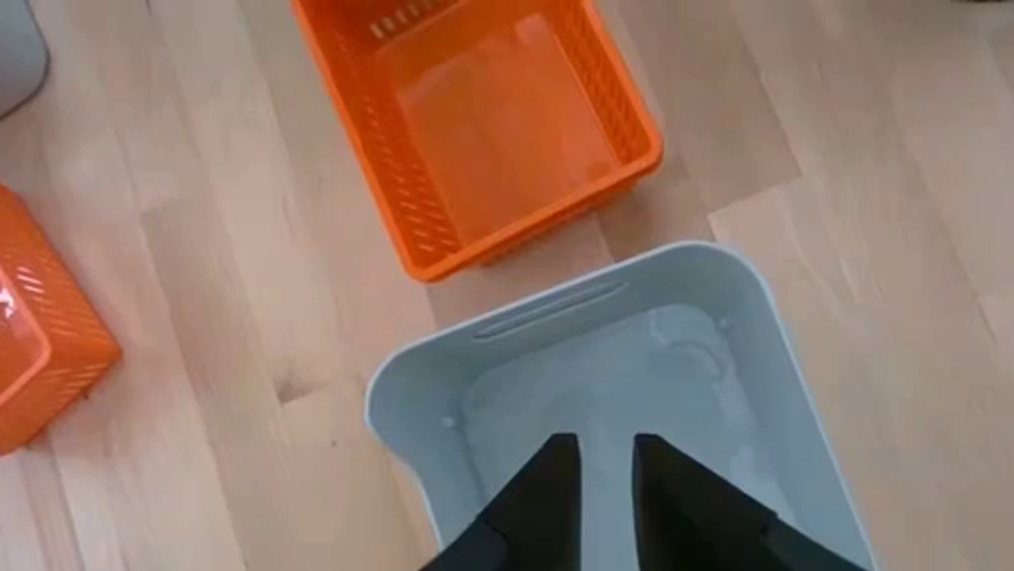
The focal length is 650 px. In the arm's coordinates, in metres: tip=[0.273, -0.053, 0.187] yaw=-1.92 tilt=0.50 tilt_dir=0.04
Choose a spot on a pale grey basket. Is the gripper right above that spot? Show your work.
Pale grey basket: pixel (613, 398)
Where the gripper would land: (662, 441)
Offset right in the image ≈ -0.022 m
Offset up in the image ≈ 0.019 m
Image right, in the arm's axes = (cos(yaw), sin(yaw)) = (cos(-1.92), sin(-1.92)) = (-0.342, -0.940)
Image up, in the arm's axes = (-sin(yaw), cos(yaw)) = (0.940, -0.342)
Move = offset right × image right + offset up × image up = -0.022 × (-0.342, -0.940) + 0.019 × (0.940, -0.342) = (0.025, 0.014) m
Goal = tip + move = (0.273, -0.053) + (0.025, 0.014) = (0.298, -0.039) m
Length of the move = √(0.025² + 0.014²) = 0.029 m
Lined up (within 0.02 m)? 0.029 ≥ 0.02, so no
